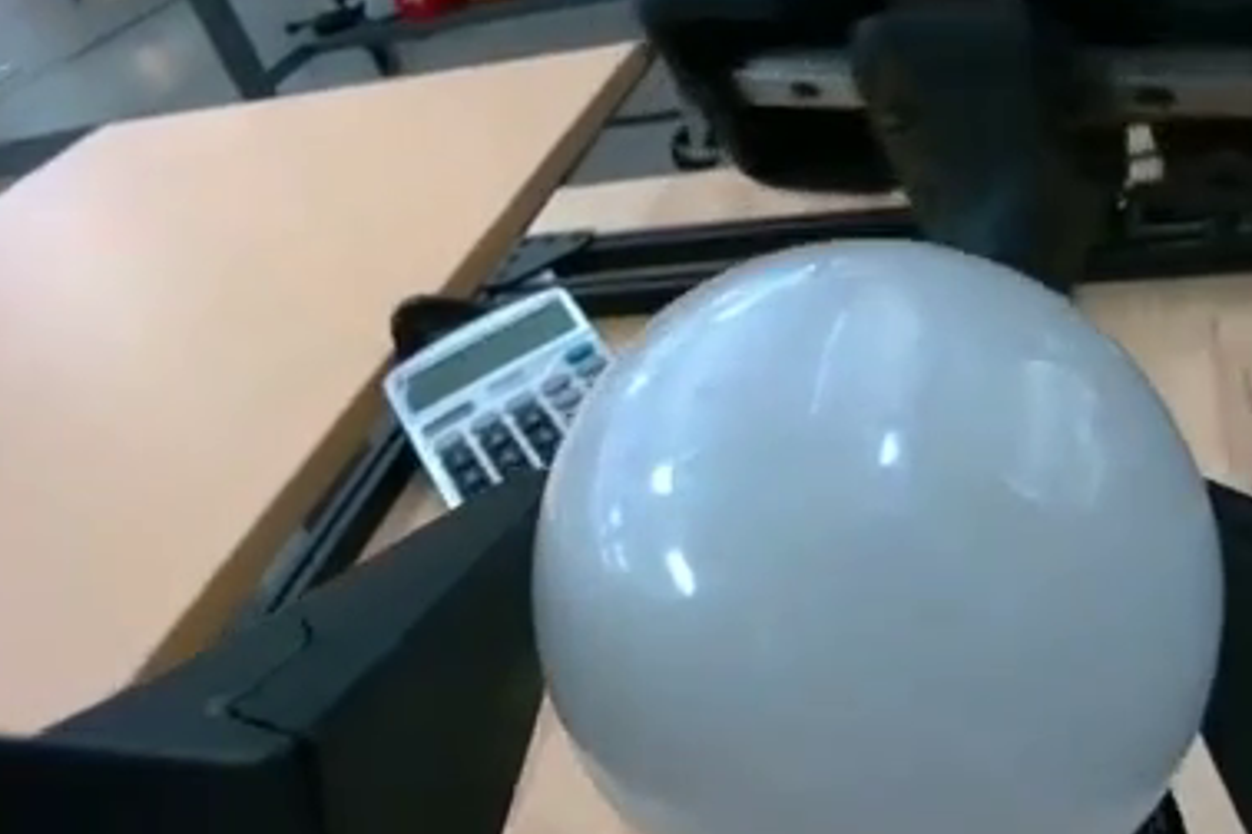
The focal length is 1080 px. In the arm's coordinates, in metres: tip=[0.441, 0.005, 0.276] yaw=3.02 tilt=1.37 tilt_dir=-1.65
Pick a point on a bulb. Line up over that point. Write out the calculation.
Bulb: at (879, 574)
Where the gripper would land: (860, 516)
Offset right in the picture ≈ 0.003 m
Offset up in the picture ≈ -0.029 m
Picture right, in the arm's axes = (cos(yaw), sin(yaw)) = (cos(3.02), sin(3.02)) = (-0.993, 0.121)
Picture up, in the arm's axes = (-sin(yaw), cos(yaw)) = (-0.121, -0.993)
Move = offset right × picture right + offset up × picture up = 0.003 × (-0.993, 0.121) + (-0.029) × (-0.121, -0.993) = (0.001, 0.029) m
Goal = tip + move = (0.441, 0.005) + (0.001, 0.029) = (0.442, 0.034) m
Distance to move = √(0.001² + 0.029²) = 0.029 m
Lined up before moving (within 0.02 m)? 0.029 ≥ 0.02, so no
